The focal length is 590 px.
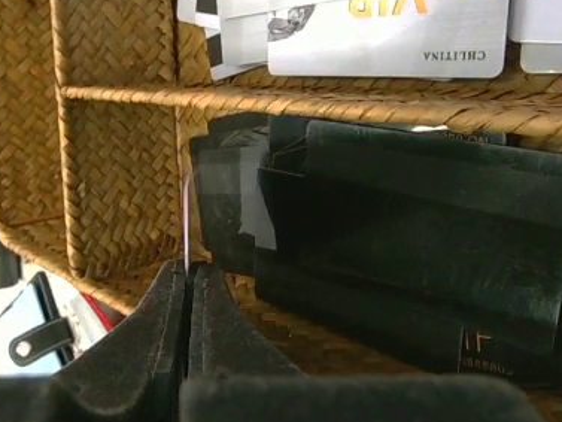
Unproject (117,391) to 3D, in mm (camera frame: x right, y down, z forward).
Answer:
(-20, 22, 70)

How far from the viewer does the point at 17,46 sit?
30.8 cm

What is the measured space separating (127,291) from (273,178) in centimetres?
7.9

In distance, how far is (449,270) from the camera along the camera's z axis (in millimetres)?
176

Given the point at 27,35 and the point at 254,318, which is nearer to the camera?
the point at 254,318

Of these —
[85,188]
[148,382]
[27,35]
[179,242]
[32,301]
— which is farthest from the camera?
[32,301]

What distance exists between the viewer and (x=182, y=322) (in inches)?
4.04

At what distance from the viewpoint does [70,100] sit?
0.232m

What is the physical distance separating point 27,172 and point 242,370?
286 mm

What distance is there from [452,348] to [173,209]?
5.85 inches

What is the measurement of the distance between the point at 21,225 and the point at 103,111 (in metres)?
0.117

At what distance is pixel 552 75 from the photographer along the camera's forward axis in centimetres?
15.7

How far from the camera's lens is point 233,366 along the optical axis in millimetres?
82

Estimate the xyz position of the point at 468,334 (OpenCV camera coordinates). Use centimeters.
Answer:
(5.4, 3.6, 17.7)

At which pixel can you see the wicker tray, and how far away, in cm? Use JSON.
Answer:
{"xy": [112, 29], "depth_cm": 24.2}

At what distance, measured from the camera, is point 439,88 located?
17.5cm

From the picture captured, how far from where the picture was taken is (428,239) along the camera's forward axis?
0.179m

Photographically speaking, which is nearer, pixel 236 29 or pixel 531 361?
pixel 531 361
